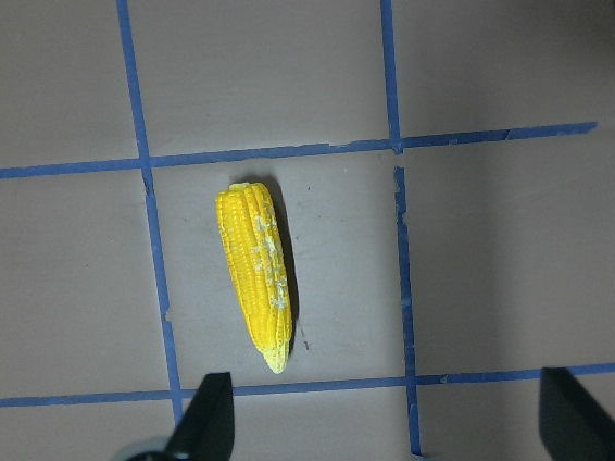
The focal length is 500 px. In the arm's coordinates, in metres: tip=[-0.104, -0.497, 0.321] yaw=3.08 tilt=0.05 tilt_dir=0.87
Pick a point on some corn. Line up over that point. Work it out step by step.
Corn: pixel (249, 233)
Going straight down, the gripper lands at: (366, 211)
Offset right in the image ≈ -0.103 m
Offset up in the image ≈ -0.010 m
Image right, in the arm's axes = (cos(yaw), sin(yaw)) = (cos(3.08), sin(3.08)) = (-0.998, 0.062)
Image up, in the arm's axes = (-sin(yaw), cos(yaw)) = (-0.062, -0.998)
Move = offset right · image right + offset up · image up = -0.103 · (-0.998, 0.062) + (-0.010) · (-0.062, -0.998) = (0.103, 0.004) m
New position = tip + move = (-0.104, -0.497) + (0.103, 0.004) = (-0.001, -0.493) m
Distance to move = √(0.103² + 0.004²) = 0.103 m
Lined up before the move (within 0.02 m)? 0.103 ≥ 0.02, so no
